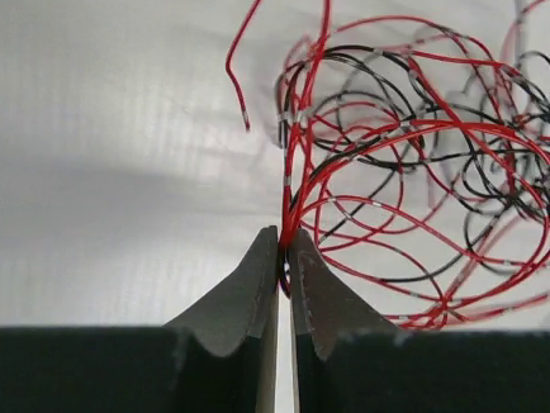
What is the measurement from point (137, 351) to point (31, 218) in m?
0.166

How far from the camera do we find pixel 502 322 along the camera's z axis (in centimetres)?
28.5

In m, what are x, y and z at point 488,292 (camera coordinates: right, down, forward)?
(0.117, 0.048, 0.274)

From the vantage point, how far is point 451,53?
23.6 cm

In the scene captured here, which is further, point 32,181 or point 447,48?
point 447,48

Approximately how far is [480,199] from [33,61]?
0.703ft

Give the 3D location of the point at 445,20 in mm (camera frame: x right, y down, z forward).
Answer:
(80, -88, 230)

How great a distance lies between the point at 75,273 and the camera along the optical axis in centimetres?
18.8

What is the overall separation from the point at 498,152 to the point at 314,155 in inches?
4.12

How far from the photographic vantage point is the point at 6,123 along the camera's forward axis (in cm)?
16.9

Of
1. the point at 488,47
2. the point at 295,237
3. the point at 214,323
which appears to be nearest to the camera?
the point at 214,323

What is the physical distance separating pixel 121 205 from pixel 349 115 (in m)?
0.103

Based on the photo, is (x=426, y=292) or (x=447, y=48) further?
(x=426, y=292)

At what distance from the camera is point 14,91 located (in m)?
0.168

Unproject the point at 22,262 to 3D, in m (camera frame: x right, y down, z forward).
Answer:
(-0.093, 0.021, 0.180)

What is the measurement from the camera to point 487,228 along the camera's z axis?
0.263m

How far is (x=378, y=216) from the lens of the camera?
23.5 cm

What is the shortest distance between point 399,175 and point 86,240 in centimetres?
14.1

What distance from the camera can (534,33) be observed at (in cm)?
25.4

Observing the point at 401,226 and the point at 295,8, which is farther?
the point at 401,226

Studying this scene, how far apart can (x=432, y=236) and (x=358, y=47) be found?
10.2 cm

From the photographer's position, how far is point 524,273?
0.928 ft

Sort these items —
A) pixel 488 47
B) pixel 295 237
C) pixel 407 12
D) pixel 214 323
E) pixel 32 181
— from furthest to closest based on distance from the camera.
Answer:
1. pixel 488 47
2. pixel 407 12
3. pixel 32 181
4. pixel 295 237
5. pixel 214 323
